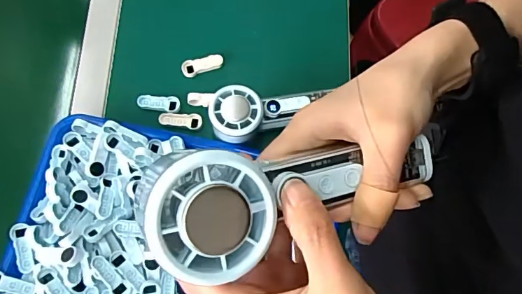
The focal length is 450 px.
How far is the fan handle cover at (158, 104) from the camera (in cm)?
54.0
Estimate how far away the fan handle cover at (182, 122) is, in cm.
53.3
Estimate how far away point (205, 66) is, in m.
0.545
